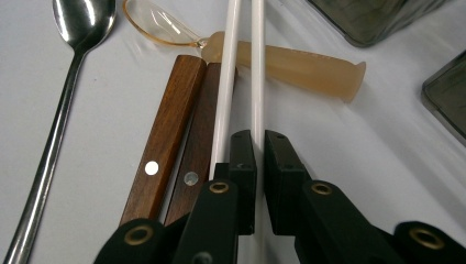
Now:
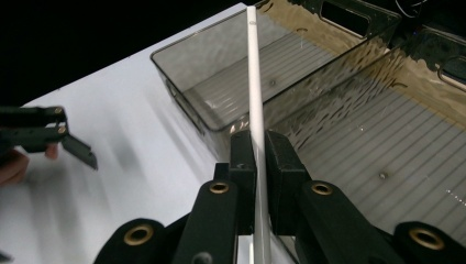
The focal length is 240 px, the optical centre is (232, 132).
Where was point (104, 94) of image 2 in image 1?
out of view
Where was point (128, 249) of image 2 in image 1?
on the gripper
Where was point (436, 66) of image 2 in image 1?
out of view
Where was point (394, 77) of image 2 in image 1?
out of view
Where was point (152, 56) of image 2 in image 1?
out of view
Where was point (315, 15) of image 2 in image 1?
out of view
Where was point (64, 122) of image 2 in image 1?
out of view
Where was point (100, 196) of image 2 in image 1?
out of view
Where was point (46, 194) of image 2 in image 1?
out of view
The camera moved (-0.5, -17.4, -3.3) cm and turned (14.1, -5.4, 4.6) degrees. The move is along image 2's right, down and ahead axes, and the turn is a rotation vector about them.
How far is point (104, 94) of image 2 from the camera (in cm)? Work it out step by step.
Match in image 1: out of view, so can't triangulate
Depth by eye ≈ 37.7 cm
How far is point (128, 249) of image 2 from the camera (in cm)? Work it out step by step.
Match in image 1: it moves with the camera, so can't triangulate
Depth by eye ≈ 5.1 cm
